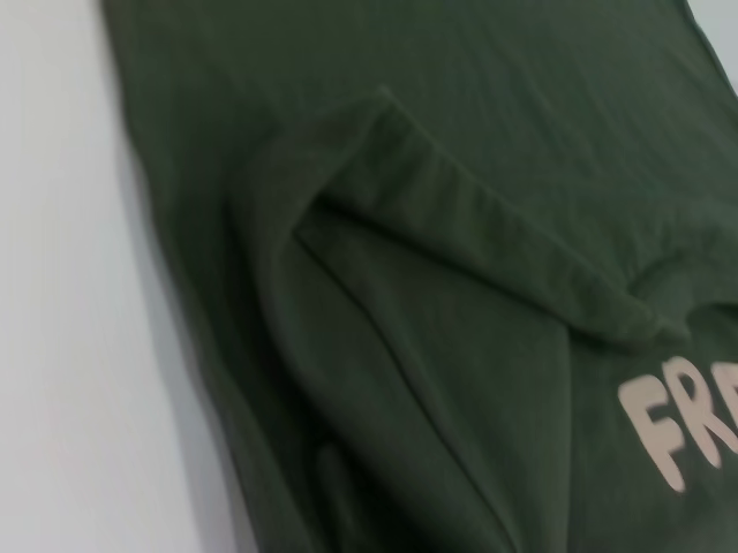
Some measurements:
(1) Estimate the depth separation of pixel column 546, row 104 relative to pixel column 251, row 241. (Unit: m) Round it.
Solution: 0.16
(2) Estimate the depth separation of pixel column 254, row 76 relative to pixel column 144, row 173. (Unit: m) Round it.
Solution: 0.05
(3) Estimate the depth separation of pixel column 444, row 104 relative to pixel column 257, row 525. (Unit: m) Round it.
Solution: 0.14
(4) What distance is pixel column 511, row 42 from the camera at in m? Round it.
Solution: 0.39
(5) Distance between pixel column 511, row 42 and pixel column 251, row 241 please
(Unit: m) Round it.
Solution: 0.24
(6) Could you tell me how far apart pixel column 257, row 525 and pixel column 546, row 104 really are in m? Round it.
Solution: 0.28
